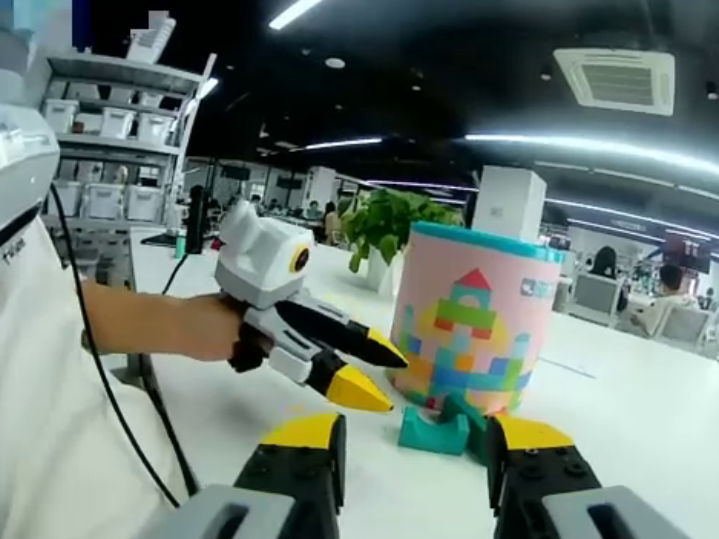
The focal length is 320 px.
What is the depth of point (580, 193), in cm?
514.1
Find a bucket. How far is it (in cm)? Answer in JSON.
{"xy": [479, 320], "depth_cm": 32.1}
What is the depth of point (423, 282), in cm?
34.9
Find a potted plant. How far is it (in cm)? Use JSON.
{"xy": [387, 222], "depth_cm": 80.4}
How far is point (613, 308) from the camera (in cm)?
224.1
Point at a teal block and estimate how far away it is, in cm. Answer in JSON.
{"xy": [436, 429], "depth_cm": 27.2}
